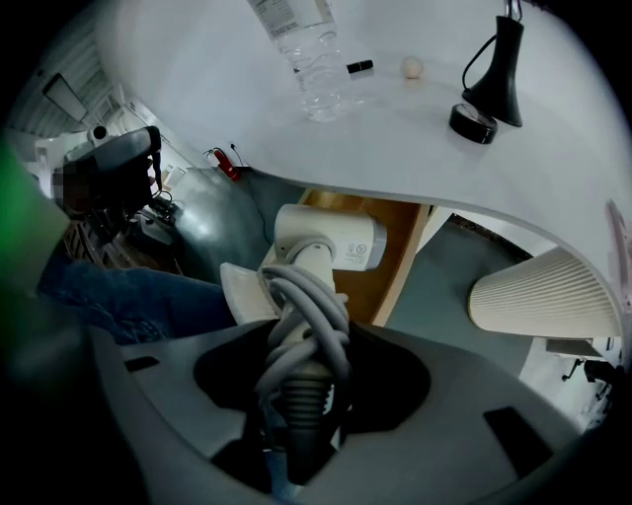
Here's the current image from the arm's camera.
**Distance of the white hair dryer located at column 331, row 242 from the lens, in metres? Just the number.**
0.13

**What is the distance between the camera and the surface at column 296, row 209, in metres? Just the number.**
0.13

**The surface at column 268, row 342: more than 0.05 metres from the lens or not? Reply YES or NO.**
YES

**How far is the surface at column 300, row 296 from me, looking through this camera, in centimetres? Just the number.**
8

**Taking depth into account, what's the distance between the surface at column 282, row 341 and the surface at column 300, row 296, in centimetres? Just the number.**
3

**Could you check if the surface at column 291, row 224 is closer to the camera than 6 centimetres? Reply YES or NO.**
NO

